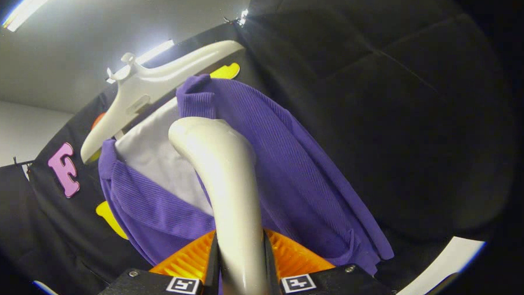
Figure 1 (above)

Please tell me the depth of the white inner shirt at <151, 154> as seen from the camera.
23.7 cm

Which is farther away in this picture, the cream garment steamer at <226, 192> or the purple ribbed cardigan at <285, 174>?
The purple ribbed cardigan

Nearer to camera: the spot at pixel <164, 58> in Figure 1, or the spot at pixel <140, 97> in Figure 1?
The spot at pixel <140, 97> in Figure 1

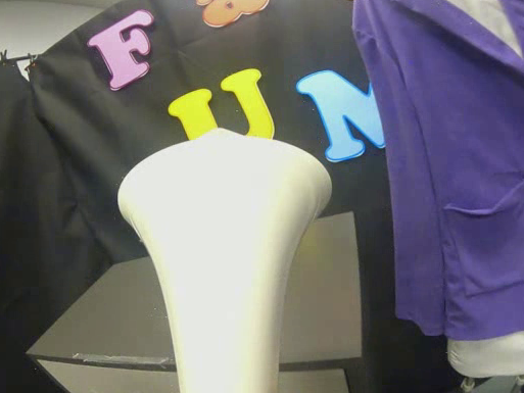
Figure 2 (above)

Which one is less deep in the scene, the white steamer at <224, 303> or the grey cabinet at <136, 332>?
The white steamer

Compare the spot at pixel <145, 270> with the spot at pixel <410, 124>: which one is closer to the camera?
The spot at pixel <410, 124>

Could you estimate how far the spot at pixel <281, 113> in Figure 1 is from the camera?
24.5 cm

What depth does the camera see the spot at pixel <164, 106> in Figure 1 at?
24.5 cm

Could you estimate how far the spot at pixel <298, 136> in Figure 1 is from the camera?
24.3 cm

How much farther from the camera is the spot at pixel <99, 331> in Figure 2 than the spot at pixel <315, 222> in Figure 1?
15.1 cm

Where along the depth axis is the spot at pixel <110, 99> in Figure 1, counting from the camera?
75.7 cm

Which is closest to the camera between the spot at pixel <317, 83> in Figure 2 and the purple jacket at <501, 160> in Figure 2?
The purple jacket at <501, 160> in Figure 2

